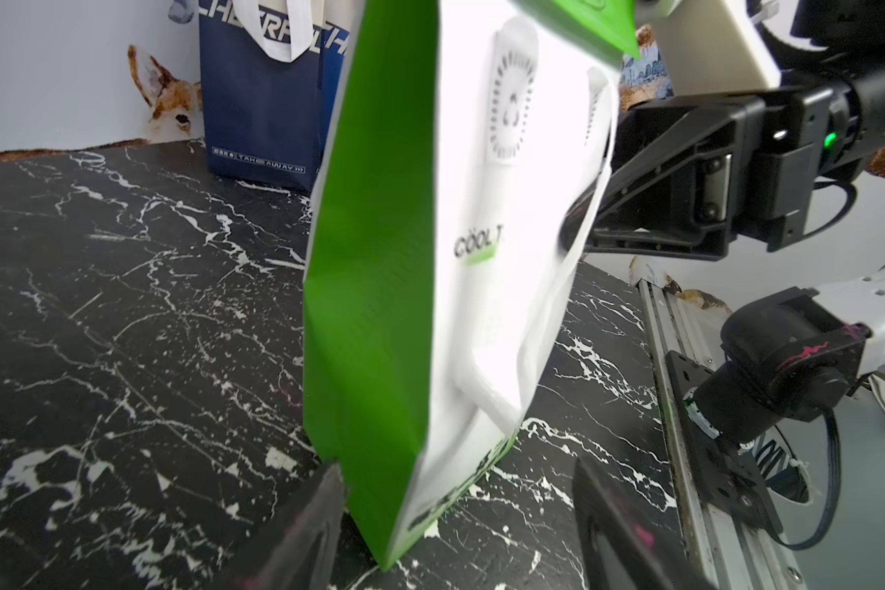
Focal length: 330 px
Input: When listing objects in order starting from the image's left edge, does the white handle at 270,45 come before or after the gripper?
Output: before
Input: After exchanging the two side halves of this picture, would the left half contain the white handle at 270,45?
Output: no
